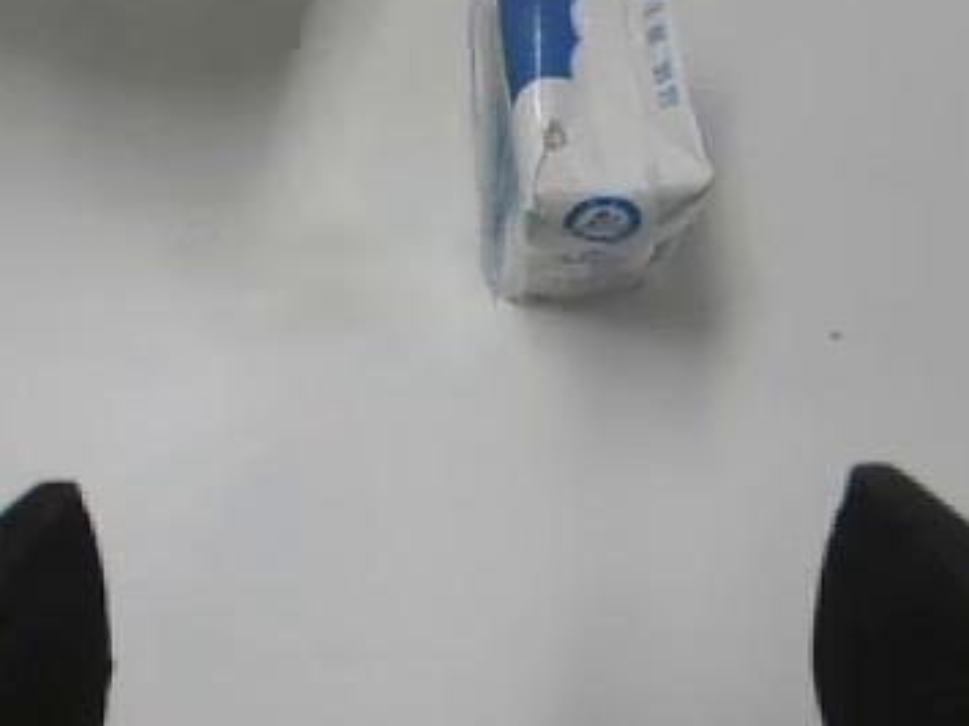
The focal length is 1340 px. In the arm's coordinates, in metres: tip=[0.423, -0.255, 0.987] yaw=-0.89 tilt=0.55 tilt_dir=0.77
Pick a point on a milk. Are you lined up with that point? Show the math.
Milk: at (582, 83)
Where the gripper would land: (497, 512)
Offset right in the picture ≈ 0.017 m
Offset up in the picture ≈ 0.078 m
Picture right, in the arm's axes = (cos(yaw), sin(yaw)) = (cos(-0.89), sin(-0.89)) = (0.629, -0.777)
Picture up, in the arm's axes = (-sin(yaw), cos(yaw)) = (0.777, 0.629)
Move = offset right × picture right + offset up × picture up = 0.017 × (0.629, -0.777) + 0.078 × (0.777, 0.629) = (0.071, 0.036) m
New position = tip + move = (0.423, -0.255) + (0.071, 0.036) = (0.494, -0.219) m
Length of the move = √(0.071² + 0.036²) = 0.080 m
Lined up (within 0.02 m)? 0.080 ≥ 0.02, so no
